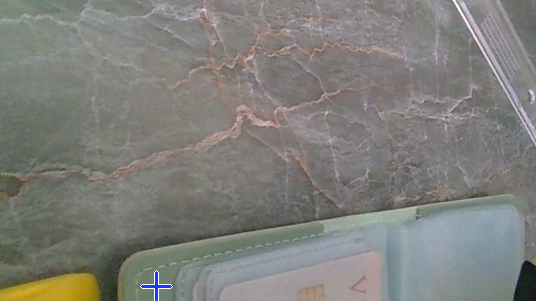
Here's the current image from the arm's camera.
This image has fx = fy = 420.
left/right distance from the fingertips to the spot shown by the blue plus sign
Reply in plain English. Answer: Relative to the jaws, the side-to-side position of the spot shown by the blue plus sign is 3.4 cm to the left.
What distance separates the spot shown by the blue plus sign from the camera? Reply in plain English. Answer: The camera sees the spot shown by the blue plus sign at a depth of 9.6 cm.
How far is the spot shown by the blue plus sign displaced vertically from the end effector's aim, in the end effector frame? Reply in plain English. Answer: From the hand camera's perspective, the spot shown by the blue plus sign is offset from the gripper centerline by 0.3 cm down.
